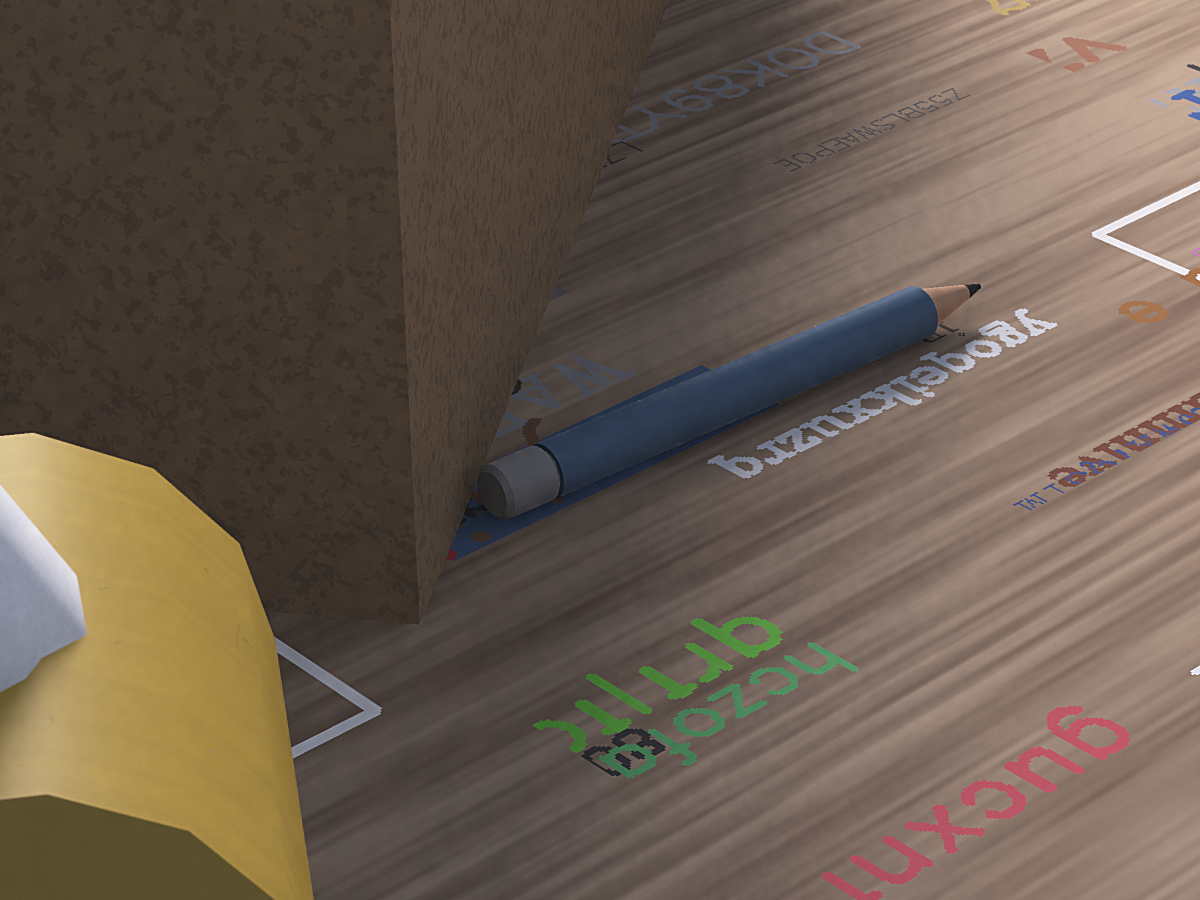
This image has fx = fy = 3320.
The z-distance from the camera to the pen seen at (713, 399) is fifty-eight centimetres.
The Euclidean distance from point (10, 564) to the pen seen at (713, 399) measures thirty-one centimetres.
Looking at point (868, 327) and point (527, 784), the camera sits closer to point (527, 784).
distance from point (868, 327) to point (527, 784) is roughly fourteen centimetres
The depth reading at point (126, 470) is thirty-two centimetres.
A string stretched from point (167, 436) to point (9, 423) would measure three centimetres.
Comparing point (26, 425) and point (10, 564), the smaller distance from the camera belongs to point (10, 564).
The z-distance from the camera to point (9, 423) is fifty-three centimetres.
